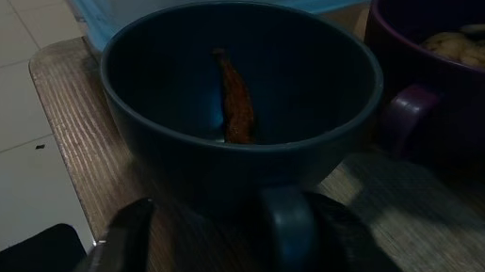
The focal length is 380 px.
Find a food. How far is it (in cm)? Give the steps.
Pixel: (237, 110)
Edges: (223, 97), (248, 94)
Size in pixels = √((248 − 223)² + (97 − 94)²) = 25 px
True size ≈ 1.2 cm
Depth = focal length × true size / size in pixels = 380 × 1.2 / 25 = 18.2 cm
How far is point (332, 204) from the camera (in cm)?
9.7
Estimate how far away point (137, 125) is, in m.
0.111
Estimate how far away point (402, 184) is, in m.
0.186
